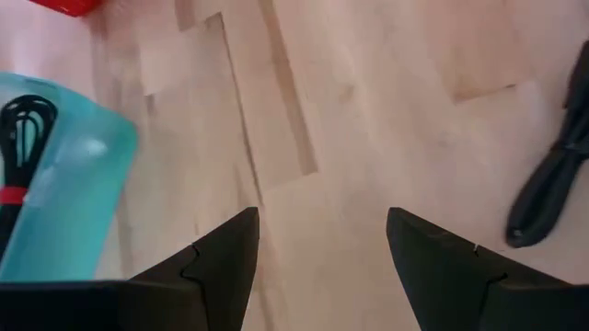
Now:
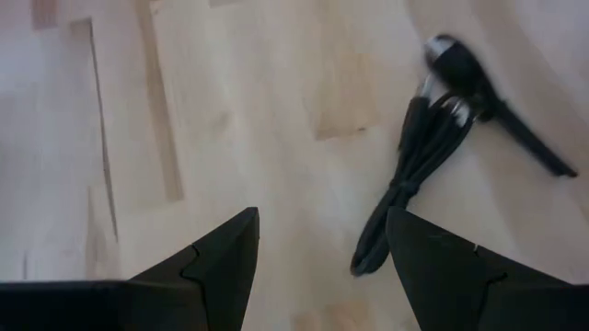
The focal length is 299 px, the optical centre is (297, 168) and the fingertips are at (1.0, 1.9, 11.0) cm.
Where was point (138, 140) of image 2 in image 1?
[271, 117]
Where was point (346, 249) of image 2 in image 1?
[496, 220]
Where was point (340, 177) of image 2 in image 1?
[485, 142]
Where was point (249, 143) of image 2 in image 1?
[379, 113]
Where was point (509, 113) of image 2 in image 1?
out of view
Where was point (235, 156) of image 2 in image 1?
[364, 127]
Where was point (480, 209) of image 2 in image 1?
out of view
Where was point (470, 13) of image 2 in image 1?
out of view
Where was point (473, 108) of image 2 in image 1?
out of view
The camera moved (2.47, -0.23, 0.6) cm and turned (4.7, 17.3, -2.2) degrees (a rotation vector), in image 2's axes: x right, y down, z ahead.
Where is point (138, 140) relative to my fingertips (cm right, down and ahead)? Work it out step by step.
In image 1: (271, 117)
Lens distortion: small
Corrected for the turn = (271, 117) rotated by (-4.7, -17.3, 2.2) degrees = (177, 136)
Disparity in x = 177 − 138 = 39 px
Pixels from centre = 177 − 297 = -120 px
Depth = (focal length × move right − pixels from centre × move ahead) ÷ disparity = (299 × 2.47 − (-120) × 0.6) ÷ 39 = (738.53 − (-72)) ÷ 39 = 810.53 ÷ 39 = 20.8 cm
Right of the camera = (x − centre x) × depth ÷ focal length = (138 − 297) × 20.8 ÷ 299 = -11.1 cm
Down from the camera = (y − centre y) × depth ÷ focal length = (140 − 168) × 20.8 ÷ 299 = -1.9 cm
Offset = (right, down, depth) − fingertips = (-11.1, -1.9, 20.8) − (1.0, 1.9, 11.0) = (-12.1, -3.8, 9.8) cm
Between the fingers? no
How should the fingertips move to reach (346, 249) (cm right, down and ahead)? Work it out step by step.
In image 1: (496, 220)
Lens distortion: small
Corrected for the turn = (496, 220) rotated by (-4.7, -17.3, 2.2) degrees = (385, 242)
Disparity in x = 385 − 346 = 39 px
Pixels from centre = 385 − 297 = 88 px
Depth = (focal length × move right − pixels from centre × move ahead) ÷ disparity = (299 × 2.47 − 88 × 0.6) ÷ 39 = (738.53 − 52.8) ÷ 39 = 685.73 ÷ 39 = 17.6 cm
Right of the camera = (x − centre x) × depth ÷ focal length = (346 − 297) × 17.6 ÷ 299 = 2.9 cm
Down from the camera = (y − centre y) × depth ÷ focal length = (249 − 168) × 17.6 ÷ 299 = 4.8 cm
Offset = (right, down, depth) − fingertips = (2.9, 4.8, 17.6) − (1.0, 1.9, 11.0) = (1.9, 2.9, 6.6) cm
Between the fingers? no
